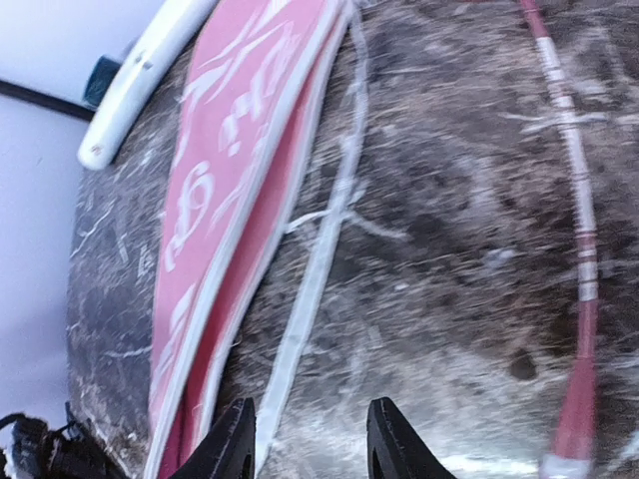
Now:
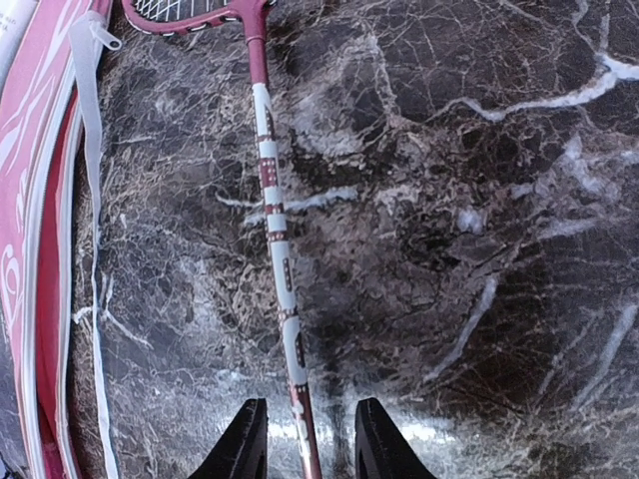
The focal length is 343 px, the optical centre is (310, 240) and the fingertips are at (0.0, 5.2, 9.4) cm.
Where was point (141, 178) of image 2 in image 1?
[414, 98]
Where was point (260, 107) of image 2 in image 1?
[548, 51]
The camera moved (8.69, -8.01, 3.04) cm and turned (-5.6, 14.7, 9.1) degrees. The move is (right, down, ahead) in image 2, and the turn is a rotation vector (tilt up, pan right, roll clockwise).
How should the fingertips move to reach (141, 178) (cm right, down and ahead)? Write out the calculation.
Match in image 1: (414, 98)
Lens distortion: too large to triangulate
Depth ~ 16.2 cm
Right of the camera ~ -8.8 cm
Down from the camera ~ -3.2 cm
Offset = (right, down, depth) - fingertips = (-8.8, -3.2, 16.2) - (0.0, 5.2, 9.4) = (-8.8, -8.4, 6.8) cm
Between the fingers? no
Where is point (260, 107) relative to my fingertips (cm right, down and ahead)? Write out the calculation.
Match in image 1: (548, 51)
Lens distortion: too large to triangulate
Depth ~ 11.2 cm
Right of the camera ~ -1.7 cm
Down from the camera ~ -4.6 cm
Offset = (right, down, depth) - fingertips = (-1.7, -4.6, 11.2) - (0.0, 5.2, 9.4) = (-1.7, -9.8, 1.8) cm
Between the fingers? no
